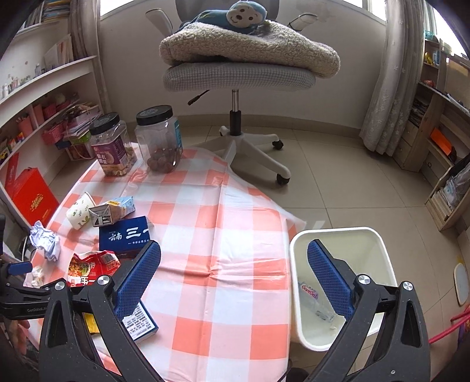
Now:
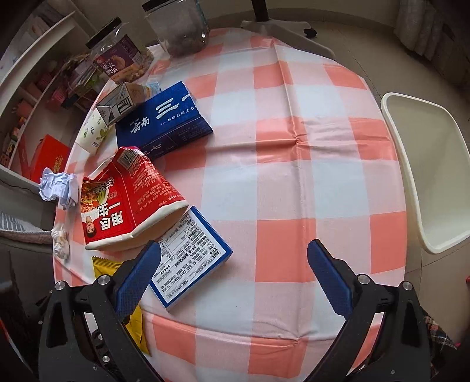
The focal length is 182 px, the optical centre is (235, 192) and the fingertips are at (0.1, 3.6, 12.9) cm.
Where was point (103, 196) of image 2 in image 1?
[85, 271]
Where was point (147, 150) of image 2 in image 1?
[118, 253]
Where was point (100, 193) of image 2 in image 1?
[84, 268]
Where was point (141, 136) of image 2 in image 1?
[115, 245]
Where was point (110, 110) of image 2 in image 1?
[97, 218]
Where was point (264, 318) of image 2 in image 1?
[176, 371]
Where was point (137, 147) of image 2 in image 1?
[113, 251]
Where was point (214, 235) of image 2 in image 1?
[150, 317]
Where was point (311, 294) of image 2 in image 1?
[205, 363]
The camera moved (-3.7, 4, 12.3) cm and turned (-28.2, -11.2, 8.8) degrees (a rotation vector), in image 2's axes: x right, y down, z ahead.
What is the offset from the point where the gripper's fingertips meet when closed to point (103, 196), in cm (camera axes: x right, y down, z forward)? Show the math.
In image 1: (85, 271)
Lens distortion: too large to triangulate
Estimated depth ≈ 16.8 cm
Right of the camera ≈ -15.1 cm
Down from the camera ≈ 0.5 cm
Offset = (right, down, depth) - fingertips = (-15.1, 0.5, 16.8) - (0.1, 3.6, 12.9) = (-15.2, -3.1, 3.9) cm
Between the fingers? no
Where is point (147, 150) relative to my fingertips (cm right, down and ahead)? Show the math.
In image 1: (118, 253)
Lens distortion: too large to triangulate
Estimated depth ≈ 18.5 cm
Right of the camera ≈ -10.0 cm
Down from the camera ≈ -4.8 cm
Offset = (right, down, depth) - fingertips = (-10.0, -4.8, 18.5) - (0.1, 3.6, 12.9) = (-10.1, -8.4, 5.6) cm
Between the fingers? no
